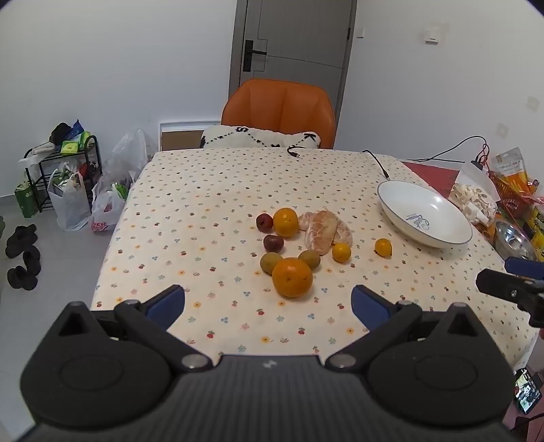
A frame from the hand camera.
**Question:** Not the length, the width: how wide is the large orange at 291,273 in centimeters? Leave out the unit.
**Answer:** 4.1

**Question:** How far into the scene is the large orange at 291,273, counting from the camera in centimeters? Leave out the unit.
**Answer:** 25.6

**Question:** Pick the nearer of the white bowl at 425,217 and the rack at 89,180.
**Answer:** white bowl

